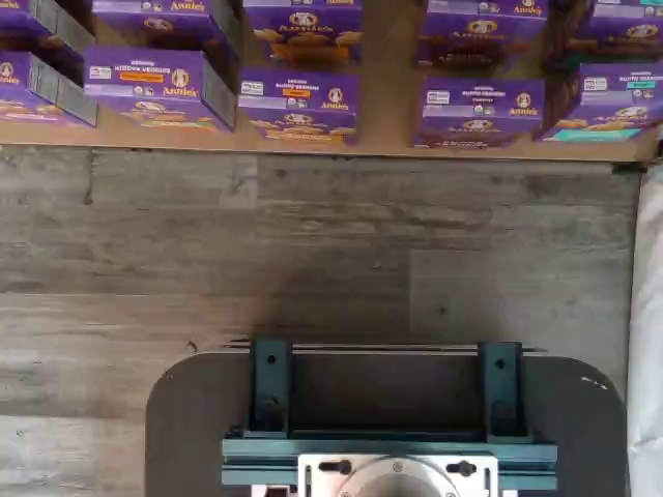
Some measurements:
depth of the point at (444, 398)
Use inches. 26.4
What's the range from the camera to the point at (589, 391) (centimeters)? 66.2
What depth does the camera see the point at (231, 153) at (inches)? 39.5
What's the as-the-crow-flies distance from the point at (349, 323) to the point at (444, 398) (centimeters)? 34.8
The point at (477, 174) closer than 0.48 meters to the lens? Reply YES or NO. NO
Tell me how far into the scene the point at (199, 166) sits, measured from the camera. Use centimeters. 100.5
